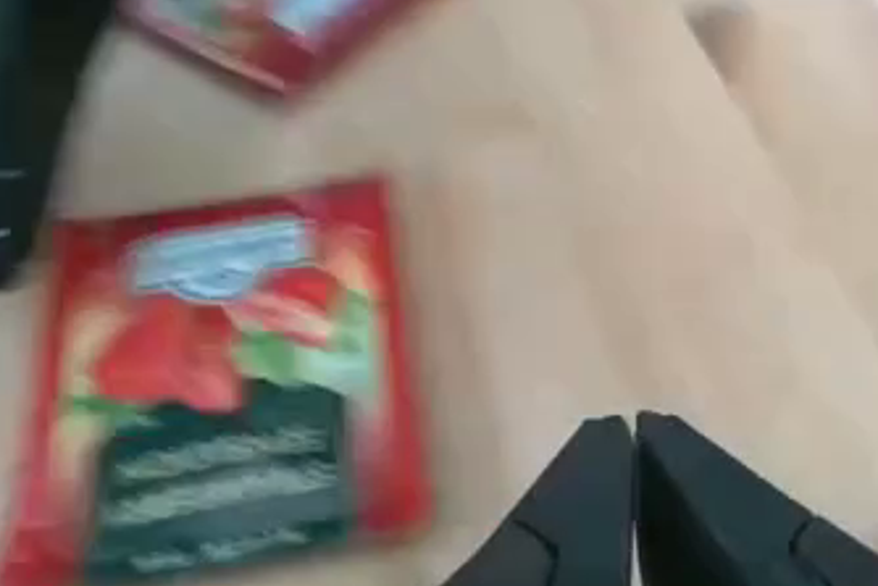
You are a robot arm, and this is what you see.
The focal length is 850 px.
> I need the width of the red strawberry black tea sachet at (224, 434). (Unit: cm)
6.3 cm.
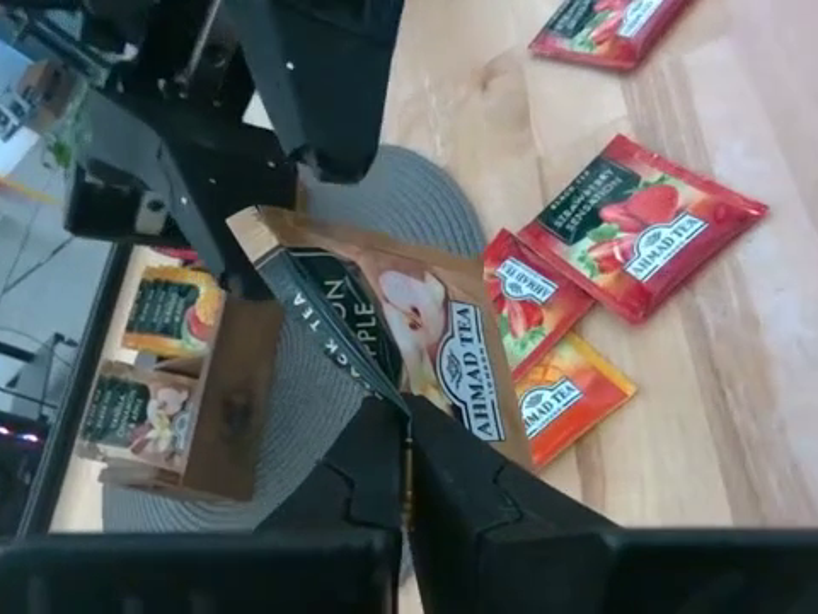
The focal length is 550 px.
> I need the width of the red sachet at (643, 219). (Unit: cm)
6.5 cm.
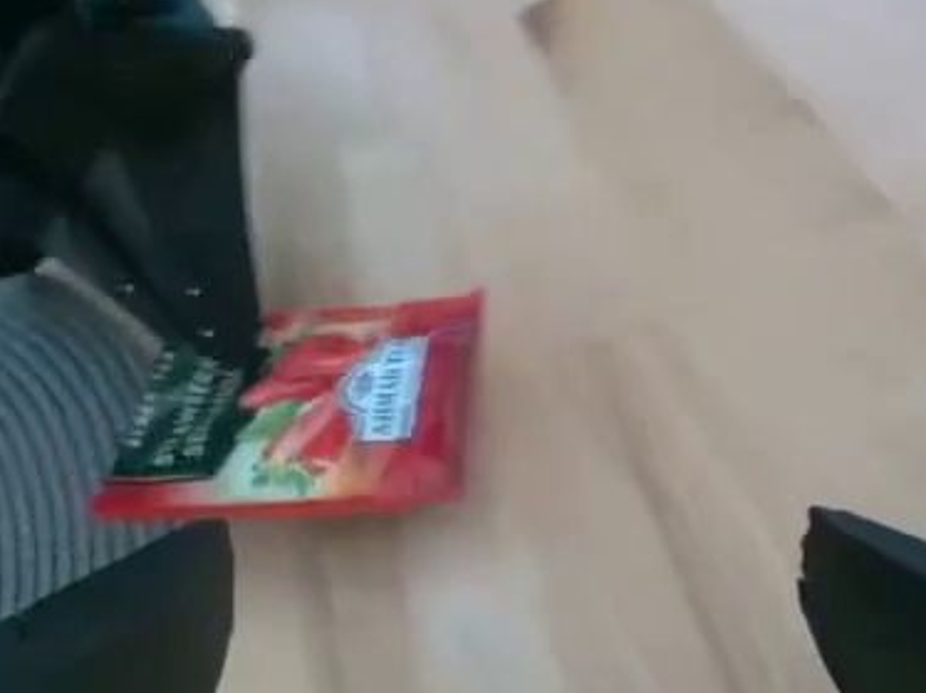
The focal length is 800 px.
> I need the width of the red strawberry tea sachet. (Unit: cm)
7.3 cm.
